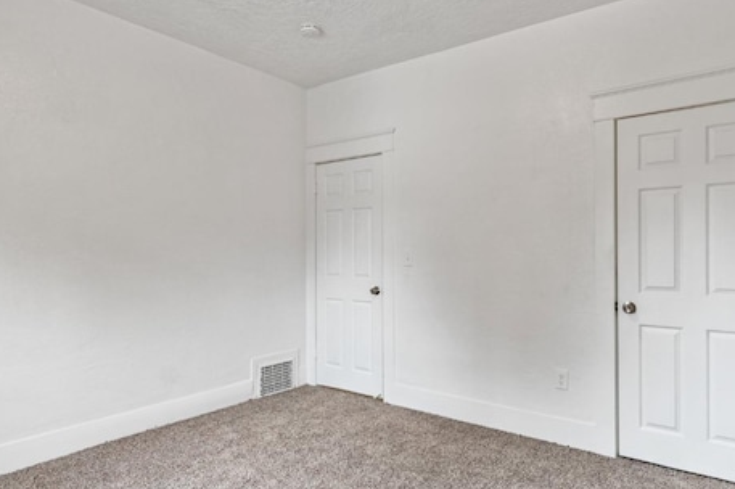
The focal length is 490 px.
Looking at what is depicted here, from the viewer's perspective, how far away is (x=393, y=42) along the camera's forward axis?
134 inches

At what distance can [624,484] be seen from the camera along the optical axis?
8.08ft

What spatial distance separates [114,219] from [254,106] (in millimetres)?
1442

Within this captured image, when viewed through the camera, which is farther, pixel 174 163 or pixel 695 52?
pixel 174 163

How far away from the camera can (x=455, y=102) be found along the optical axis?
3.46m

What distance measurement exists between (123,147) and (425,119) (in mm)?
2056

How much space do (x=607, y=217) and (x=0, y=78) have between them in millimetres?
3443

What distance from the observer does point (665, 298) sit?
2641 mm

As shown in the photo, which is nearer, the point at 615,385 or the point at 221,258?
the point at 615,385

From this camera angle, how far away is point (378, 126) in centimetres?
391

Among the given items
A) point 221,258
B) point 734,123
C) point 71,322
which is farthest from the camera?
point 221,258

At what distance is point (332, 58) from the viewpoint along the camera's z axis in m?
3.72

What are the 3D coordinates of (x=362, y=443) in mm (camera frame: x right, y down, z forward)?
(-24, 1216, 3072)

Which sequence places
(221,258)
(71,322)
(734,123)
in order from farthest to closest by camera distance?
(221,258), (71,322), (734,123)

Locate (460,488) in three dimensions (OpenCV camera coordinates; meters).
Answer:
(0.47, 1.21, 2.47)

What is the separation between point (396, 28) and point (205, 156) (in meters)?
1.66

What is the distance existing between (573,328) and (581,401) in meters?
0.43

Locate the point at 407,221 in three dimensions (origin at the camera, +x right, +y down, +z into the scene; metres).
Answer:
(0.31, -0.18, 3.74)

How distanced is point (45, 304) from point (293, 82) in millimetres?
2522

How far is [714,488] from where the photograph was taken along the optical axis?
2397 mm

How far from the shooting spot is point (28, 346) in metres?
2.83

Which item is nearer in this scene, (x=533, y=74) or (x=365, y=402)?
(x=533, y=74)

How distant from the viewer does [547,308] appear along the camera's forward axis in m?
3.04
